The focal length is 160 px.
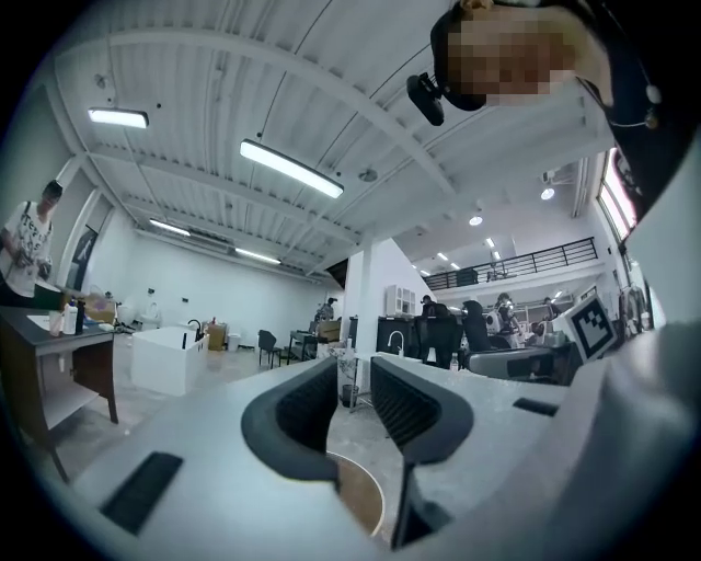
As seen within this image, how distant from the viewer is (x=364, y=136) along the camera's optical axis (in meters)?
1.33

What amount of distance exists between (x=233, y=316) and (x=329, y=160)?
4.50 metres

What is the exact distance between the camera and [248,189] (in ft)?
6.58

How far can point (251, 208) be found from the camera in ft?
8.33

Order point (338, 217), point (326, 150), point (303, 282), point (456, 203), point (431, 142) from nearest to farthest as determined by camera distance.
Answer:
point (431, 142) < point (326, 150) < point (456, 203) < point (338, 217) < point (303, 282)

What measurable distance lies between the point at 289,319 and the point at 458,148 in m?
5.35

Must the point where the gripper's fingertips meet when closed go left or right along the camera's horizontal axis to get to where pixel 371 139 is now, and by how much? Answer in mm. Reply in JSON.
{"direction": "right", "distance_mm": 188}

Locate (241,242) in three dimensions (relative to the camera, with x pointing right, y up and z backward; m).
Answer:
(-2.821, 0.884, -3.714)

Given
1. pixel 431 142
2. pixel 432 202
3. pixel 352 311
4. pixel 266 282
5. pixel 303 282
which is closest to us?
pixel 431 142

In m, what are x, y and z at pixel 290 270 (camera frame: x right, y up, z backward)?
(-1.907, 0.224, -4.957)

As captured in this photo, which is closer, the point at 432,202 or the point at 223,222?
the point at 432,202

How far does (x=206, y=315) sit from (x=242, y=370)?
7.649ft

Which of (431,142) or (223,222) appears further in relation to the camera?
(223,222)

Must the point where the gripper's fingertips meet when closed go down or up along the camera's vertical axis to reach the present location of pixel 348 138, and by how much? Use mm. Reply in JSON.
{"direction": "up", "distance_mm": 1445}

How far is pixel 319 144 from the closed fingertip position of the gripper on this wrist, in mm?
2000

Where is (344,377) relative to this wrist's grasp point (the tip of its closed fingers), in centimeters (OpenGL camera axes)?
(-11.3, -134.1, -197.4)

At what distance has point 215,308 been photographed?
12.098 ft

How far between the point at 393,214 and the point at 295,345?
4.48 m

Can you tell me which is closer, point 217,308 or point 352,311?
point 352,311

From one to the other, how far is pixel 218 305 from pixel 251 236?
219.4 cm

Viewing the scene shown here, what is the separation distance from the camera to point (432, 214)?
1962mm

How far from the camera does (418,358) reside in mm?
1751

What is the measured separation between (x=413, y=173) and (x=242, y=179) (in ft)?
7.48

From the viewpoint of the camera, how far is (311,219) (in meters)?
2.59

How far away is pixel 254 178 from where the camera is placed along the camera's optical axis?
1874mm

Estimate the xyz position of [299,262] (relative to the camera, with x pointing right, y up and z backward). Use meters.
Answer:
(-1.549, 0.439, -4.731)

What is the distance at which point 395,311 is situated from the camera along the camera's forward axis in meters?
3.64
